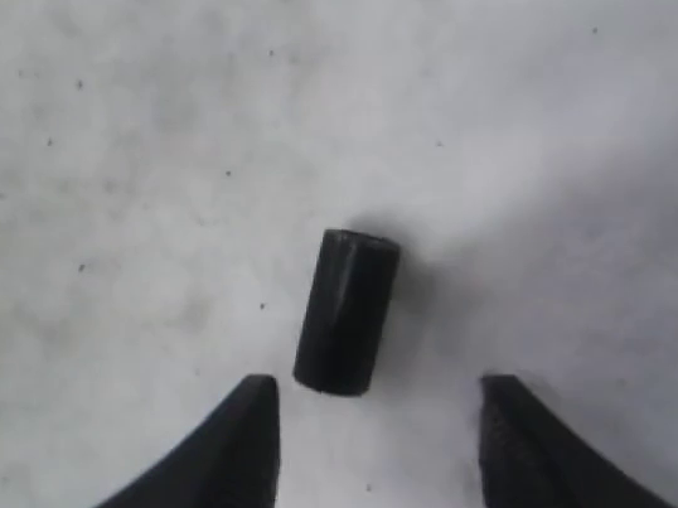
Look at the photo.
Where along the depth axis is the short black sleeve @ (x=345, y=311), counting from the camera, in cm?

approximately 13.0 centimetres

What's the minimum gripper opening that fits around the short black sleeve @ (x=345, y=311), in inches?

approximately 0.6 inches

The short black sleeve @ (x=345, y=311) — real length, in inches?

approximately 1.3 inches

